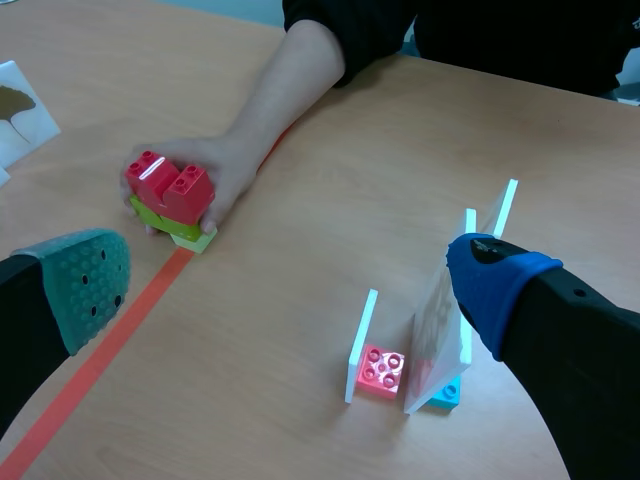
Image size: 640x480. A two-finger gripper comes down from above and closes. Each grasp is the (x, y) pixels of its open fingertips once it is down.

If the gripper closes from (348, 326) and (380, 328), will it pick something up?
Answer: Yes

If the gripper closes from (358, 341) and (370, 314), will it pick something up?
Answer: No

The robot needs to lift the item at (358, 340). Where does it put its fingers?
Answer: [[342, 337], [380, 348]]

